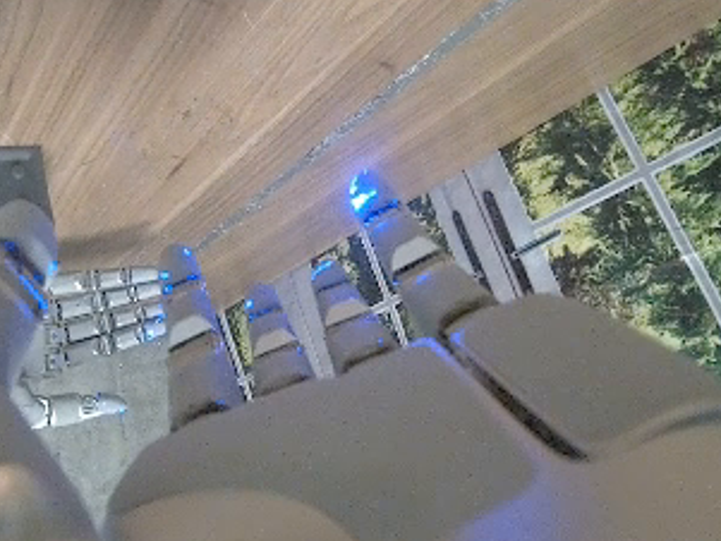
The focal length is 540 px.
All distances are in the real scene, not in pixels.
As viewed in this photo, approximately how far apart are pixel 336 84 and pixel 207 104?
0.311 ft

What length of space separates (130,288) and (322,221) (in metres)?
0.27

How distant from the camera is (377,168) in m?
0.57

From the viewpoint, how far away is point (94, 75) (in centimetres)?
27.8

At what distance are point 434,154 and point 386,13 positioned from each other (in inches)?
10.50

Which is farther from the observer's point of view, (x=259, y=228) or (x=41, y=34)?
(x=259, y=228)

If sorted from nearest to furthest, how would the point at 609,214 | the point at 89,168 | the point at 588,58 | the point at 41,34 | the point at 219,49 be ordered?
the point at 41,34
the point at 219,49
the point at 89,168
the point at 588,58
the point at 609,214

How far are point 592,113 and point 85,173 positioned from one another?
496 millimetres

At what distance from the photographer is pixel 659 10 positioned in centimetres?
46.6

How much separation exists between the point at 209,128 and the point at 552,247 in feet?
1.32

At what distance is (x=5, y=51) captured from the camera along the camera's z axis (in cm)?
23.8

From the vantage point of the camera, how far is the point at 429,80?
0.43m

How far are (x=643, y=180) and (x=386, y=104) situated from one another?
0.923ft

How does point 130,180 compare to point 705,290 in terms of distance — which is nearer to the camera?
point 130,180

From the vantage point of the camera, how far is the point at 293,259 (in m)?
0.80

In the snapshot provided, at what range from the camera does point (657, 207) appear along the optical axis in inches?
22.18

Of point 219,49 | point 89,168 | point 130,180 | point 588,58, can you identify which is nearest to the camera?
point 219,49

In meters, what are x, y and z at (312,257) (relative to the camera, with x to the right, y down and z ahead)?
(-0.079, -0.019, 0.818)

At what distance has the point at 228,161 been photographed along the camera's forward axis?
431 millimetres

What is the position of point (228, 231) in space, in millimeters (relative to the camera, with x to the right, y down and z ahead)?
(-150, -41, 583)

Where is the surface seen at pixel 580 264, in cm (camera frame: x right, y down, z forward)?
(22.1, -0.7, 60.6)

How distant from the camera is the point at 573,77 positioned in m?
0.53

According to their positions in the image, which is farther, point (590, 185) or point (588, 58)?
point (590, 185)
